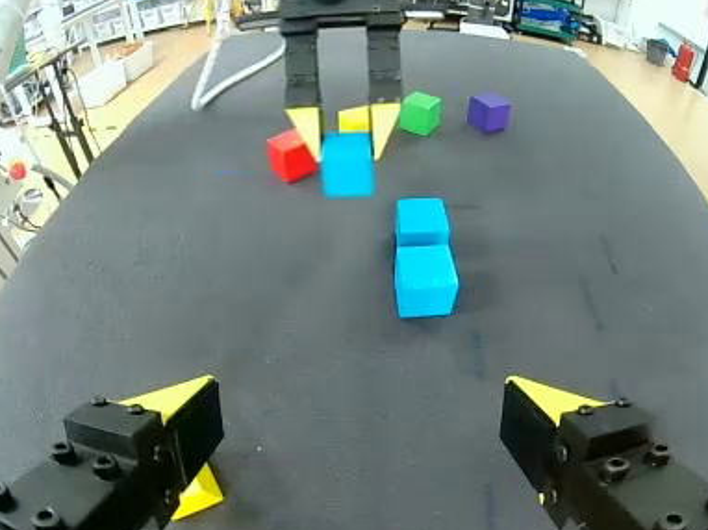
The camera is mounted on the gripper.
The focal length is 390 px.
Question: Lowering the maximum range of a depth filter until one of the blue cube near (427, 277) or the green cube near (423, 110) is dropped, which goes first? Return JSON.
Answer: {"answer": "the green cube"}

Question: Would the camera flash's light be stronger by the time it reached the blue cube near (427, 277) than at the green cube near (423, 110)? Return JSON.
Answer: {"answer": "yes"}

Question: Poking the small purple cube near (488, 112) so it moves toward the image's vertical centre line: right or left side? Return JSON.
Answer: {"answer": "right"}

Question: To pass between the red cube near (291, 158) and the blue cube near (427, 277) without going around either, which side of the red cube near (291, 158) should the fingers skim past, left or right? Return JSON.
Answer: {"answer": "right"}

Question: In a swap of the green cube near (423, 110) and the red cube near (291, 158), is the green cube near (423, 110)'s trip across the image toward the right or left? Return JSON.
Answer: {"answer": "left"}

